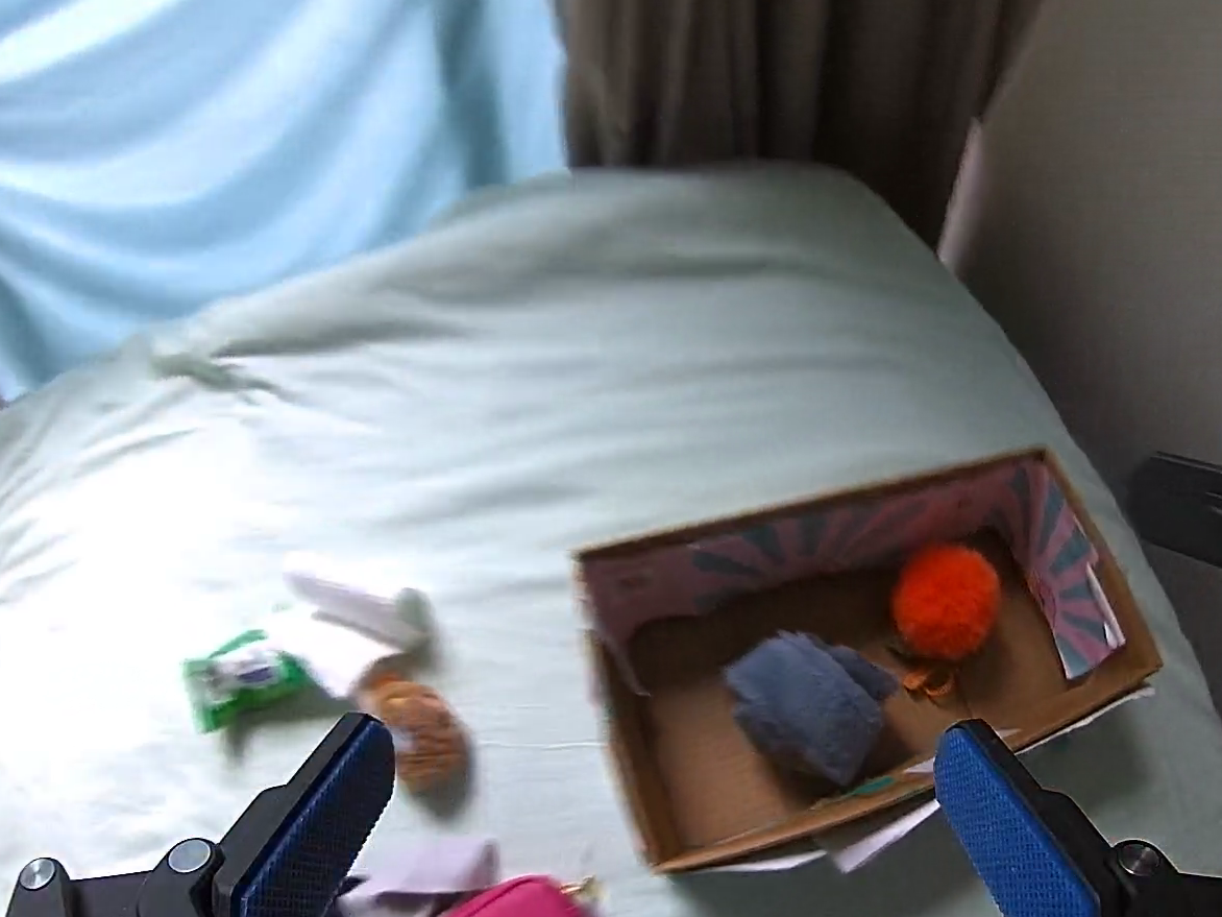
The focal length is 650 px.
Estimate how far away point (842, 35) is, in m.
0.593
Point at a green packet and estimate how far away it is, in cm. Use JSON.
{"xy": [246, 674], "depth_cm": 36.8}
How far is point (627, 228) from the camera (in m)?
0.580
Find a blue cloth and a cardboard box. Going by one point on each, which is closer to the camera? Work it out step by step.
Blue cloth: pixel (808, 702), depth ≈ 32.6 cm
Cardboard box: pixel (675, 603), depth ≈ 39.5 cm
Compare the depths: 32.6 < 39.5
Closer: blue cloth
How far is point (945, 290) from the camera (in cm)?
58.2
